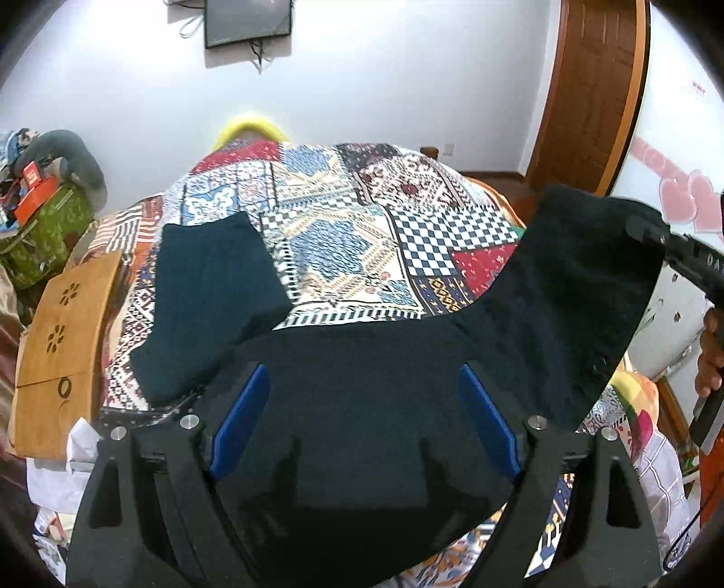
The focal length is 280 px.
> Is the camera more than 3 inches away from the dark pants seen at [362, 389]? (yes/no)
Yes
> Estimate how far from the lens the patchwork bed cover seen at [344, 235] is.
15.7 inches
